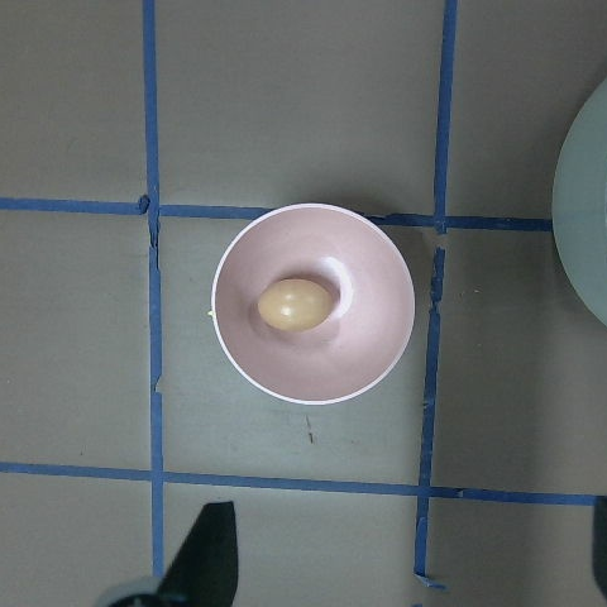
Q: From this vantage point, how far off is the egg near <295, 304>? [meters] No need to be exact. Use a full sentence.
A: The depth of the egg near <295, 304> is 0.46 m.
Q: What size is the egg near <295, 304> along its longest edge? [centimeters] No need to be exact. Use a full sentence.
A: The length of the egg near <295, 304> is about 6 cm.
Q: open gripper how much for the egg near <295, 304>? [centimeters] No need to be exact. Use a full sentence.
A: The span of the egg near <295, 304> from edge to edge is 4 cm.
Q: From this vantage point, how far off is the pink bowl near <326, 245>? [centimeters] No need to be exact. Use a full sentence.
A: Along the camera's viewing axis, the pink bowl near <326, 245> is 48 cm out.
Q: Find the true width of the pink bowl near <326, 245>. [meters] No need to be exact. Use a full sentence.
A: In reality, the pink bowl near <326, 245> is 0.15 m wide.
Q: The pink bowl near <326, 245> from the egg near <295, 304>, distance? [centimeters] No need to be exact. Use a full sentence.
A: Between the pink bowl near <326, 245> and the egg near <295, 304>, the distance is 5 cm.
